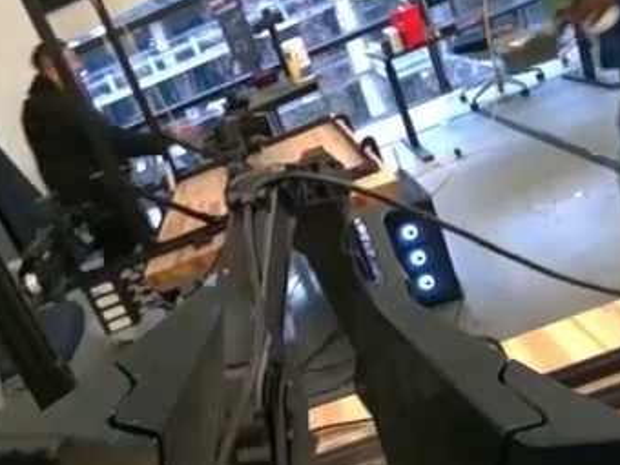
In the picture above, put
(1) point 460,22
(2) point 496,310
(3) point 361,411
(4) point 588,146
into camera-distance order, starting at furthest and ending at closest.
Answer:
(1) point 460,22, (4) point 588,146, (2) point 496,310, (3) point 361,411

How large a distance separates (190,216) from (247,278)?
1.565m

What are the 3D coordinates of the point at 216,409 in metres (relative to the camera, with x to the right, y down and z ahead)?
(-0.015, 0.027, 0.091)

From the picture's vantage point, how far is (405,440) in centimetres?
8.8

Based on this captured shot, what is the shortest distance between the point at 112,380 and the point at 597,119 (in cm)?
434.5

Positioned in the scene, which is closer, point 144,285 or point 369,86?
point 144,285

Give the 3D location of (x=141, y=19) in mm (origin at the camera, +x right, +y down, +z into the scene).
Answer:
(-1410, -1781, 4784)

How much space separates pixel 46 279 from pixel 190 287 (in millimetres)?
452

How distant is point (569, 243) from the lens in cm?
275.8

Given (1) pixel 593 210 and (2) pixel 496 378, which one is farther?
(1) pixel 593 210

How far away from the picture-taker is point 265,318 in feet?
1.362

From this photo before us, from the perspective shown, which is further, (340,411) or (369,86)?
(369,86)

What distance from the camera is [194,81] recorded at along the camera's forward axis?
4.883 m

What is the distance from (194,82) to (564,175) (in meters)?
2.946

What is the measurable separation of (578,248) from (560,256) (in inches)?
3.53

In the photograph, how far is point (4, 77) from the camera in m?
4.335

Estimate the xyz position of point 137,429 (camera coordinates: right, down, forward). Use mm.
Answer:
(-17, 20, 58)

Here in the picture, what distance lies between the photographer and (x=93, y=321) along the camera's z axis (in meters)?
1.855

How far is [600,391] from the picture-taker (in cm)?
72.8

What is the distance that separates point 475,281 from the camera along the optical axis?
273.1 centimetres

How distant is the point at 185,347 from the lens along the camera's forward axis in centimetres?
7.8

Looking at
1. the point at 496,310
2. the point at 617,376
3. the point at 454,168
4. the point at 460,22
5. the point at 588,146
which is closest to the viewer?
the point at 617,376

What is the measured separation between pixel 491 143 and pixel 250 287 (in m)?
4.085
